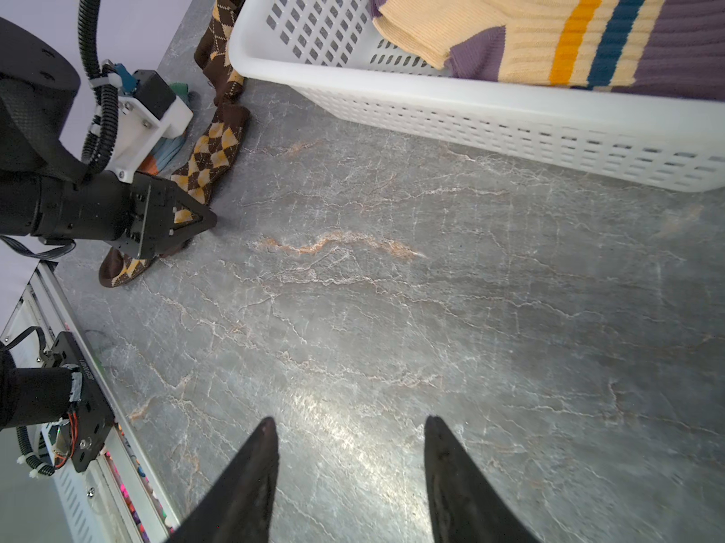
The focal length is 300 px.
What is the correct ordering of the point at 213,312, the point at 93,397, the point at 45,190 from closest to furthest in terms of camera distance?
the point at 45,190
the point at 213,312
the point at 93,397

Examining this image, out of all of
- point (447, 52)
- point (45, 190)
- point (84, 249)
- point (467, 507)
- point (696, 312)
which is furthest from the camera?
point (84, 249)

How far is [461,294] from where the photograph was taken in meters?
0.22

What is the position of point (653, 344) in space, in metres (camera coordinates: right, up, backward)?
(0.154, -0.036, -0.171)

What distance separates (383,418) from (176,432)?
22.5 cm

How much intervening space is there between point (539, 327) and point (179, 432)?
1.093 feet

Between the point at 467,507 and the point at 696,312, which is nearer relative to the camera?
the point at 467,507

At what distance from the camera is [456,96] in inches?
5.40

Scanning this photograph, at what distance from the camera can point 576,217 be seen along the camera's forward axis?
199mm

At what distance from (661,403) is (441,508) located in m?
0.16

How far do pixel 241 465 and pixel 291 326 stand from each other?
0.20 meters

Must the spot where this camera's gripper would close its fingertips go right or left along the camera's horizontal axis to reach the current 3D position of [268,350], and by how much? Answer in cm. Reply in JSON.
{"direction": "left", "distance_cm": 8.2}

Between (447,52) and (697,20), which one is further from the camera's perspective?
(447,52)

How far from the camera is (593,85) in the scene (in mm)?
199

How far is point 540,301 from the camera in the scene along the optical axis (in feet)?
0.65

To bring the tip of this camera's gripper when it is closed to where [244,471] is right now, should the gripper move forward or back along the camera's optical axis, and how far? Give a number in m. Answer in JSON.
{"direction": "back", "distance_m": 0.020}

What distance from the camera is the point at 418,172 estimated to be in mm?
252

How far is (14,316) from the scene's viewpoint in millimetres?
536

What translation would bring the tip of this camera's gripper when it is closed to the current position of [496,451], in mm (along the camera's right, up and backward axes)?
(84, -52, -93)

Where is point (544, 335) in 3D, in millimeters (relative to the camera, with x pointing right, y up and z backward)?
(110, -36, -192)

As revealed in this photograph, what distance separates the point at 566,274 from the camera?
0.637 feet

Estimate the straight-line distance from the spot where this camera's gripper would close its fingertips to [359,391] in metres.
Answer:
0.14

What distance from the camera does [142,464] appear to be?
1.038 ft

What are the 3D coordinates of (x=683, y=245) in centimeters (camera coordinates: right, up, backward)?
(17.5, 1.3, -17.5)

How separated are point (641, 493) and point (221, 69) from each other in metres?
0.54

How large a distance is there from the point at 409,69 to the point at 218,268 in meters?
0.27

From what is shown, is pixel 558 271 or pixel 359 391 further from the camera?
pixel 359 391
